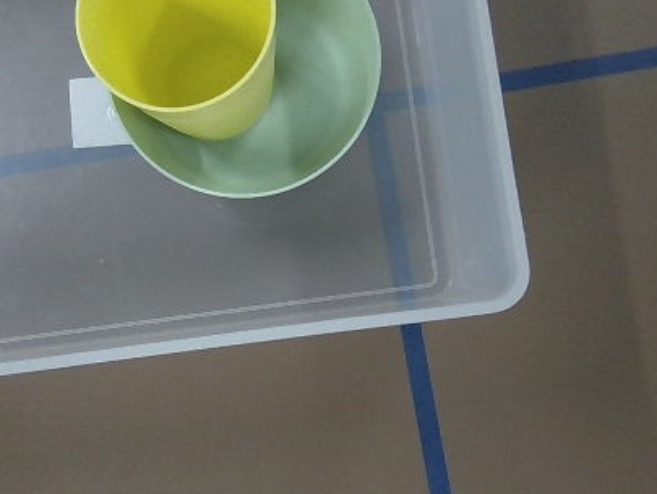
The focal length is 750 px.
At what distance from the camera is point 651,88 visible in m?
0.375

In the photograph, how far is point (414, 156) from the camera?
0.370 m

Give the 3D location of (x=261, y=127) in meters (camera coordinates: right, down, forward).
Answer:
(-0.032, -0.058, 0.370)

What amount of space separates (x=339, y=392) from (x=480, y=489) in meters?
0.080

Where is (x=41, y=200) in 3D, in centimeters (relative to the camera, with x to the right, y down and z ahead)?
(-14.0, -2.2, 36.6)

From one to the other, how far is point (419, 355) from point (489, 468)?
6.2 centimetres

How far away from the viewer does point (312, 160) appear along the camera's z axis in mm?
362

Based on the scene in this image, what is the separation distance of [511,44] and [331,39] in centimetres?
8.9

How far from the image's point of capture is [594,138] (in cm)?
37.2

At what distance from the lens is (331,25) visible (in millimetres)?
367

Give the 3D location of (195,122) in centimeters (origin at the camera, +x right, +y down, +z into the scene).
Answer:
(-5.5, -5.1, 31.3)

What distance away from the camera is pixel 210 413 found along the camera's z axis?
0.354 meters

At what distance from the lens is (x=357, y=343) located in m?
0.359

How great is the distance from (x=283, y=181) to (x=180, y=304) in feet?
0.252

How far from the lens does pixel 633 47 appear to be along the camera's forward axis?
0.377 metres

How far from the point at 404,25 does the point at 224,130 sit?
108 mm

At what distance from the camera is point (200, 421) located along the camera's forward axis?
1.160 ft

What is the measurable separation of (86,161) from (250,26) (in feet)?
0.336

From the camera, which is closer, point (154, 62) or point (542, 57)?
point (154, 62)
